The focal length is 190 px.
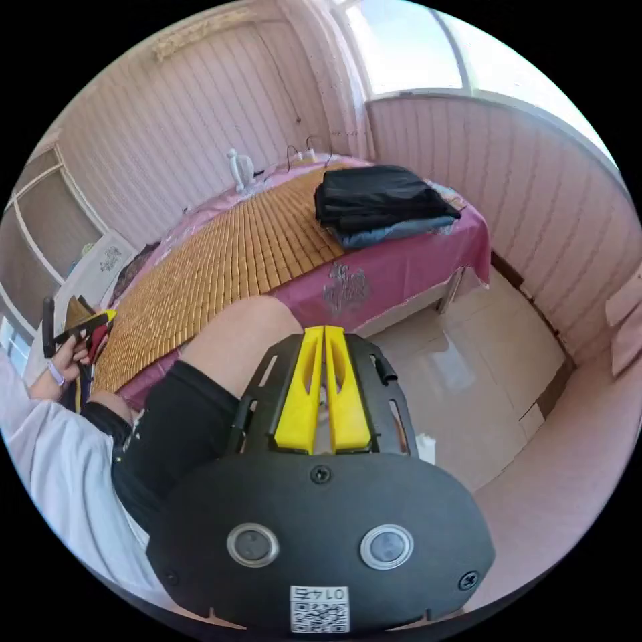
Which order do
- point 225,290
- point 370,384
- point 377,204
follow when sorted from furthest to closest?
point 225,290 → point 377,204 → point 370,384

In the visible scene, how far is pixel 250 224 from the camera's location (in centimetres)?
62.4

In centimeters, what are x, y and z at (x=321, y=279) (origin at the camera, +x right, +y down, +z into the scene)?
(-0.2, -10.3, 38.8)

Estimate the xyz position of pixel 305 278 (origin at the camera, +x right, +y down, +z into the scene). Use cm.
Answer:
(-3.6, -10.3, 38.2)

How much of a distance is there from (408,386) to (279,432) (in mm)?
785

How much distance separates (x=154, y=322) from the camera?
0.508 meters

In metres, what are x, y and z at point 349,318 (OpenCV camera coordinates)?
(0.073, -0.025, 0.502)

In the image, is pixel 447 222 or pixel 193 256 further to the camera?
pixel 193 256

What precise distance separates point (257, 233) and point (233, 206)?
61.2 cm

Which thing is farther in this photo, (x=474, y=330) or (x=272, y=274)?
(x=474, y=330)

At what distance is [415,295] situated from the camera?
55.0cm

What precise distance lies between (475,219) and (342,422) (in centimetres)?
61.5

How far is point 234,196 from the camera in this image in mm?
1056

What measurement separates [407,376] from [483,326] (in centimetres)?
48.6

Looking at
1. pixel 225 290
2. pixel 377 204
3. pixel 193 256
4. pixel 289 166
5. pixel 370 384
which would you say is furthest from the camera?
pixel 289 166

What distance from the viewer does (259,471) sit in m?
0.043

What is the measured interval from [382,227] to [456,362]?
69.5cm

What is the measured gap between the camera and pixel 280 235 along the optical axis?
493 mm

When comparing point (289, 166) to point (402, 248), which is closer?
point (402, 248)

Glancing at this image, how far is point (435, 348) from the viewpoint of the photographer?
2.489 ft

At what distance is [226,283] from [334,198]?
33.8cm

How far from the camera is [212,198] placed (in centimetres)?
136.3

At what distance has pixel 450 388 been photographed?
25.72 inches
